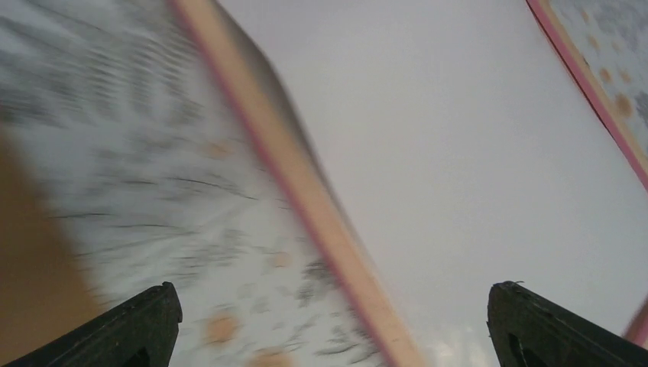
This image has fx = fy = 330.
The camera sees point x=199, y=219 at a depth of 7 inches.
The estimated depth of point x=372, y=39 from the camera is 10 inches.
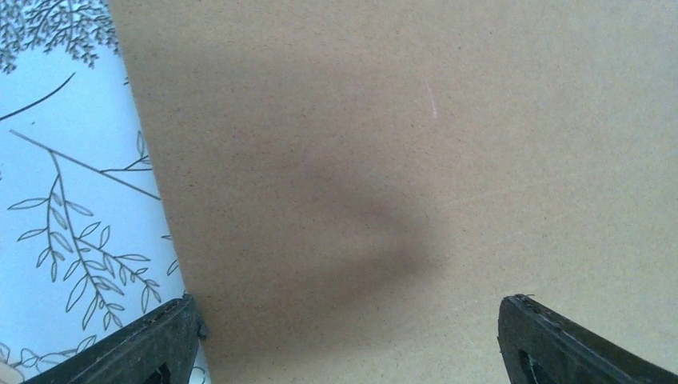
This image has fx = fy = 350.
The camera sees point x=289, y=241 at a depth of 4 inches.
The estimated depth of point x=115, y=342 from the camera is 3 inches.
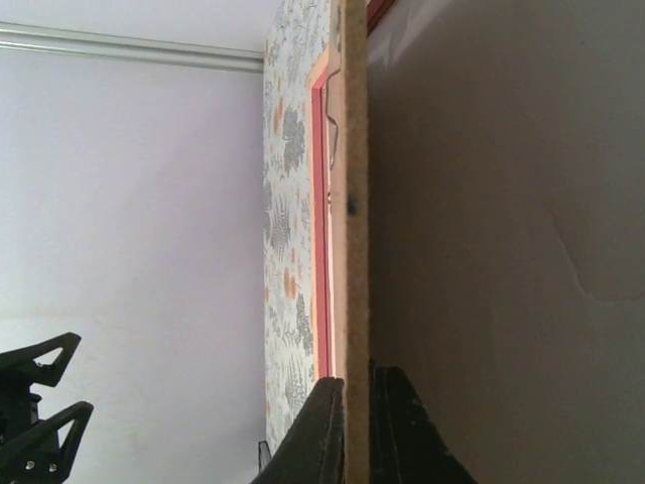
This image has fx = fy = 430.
The camera sees point x=10, y=125 at a depth of 28 inches.
The estimated depth of point x=493, y=418 from the camera is 7 inches.
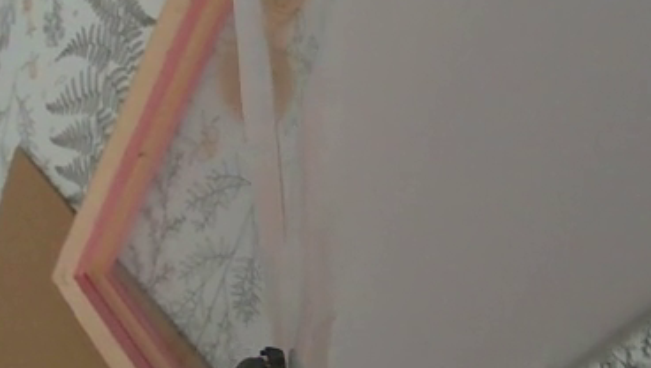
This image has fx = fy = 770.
The camera sees point x=119, y=87 at a depth of 16 inches.
The estimated depth of point x=38, y=246 from the camera is 18 inches.
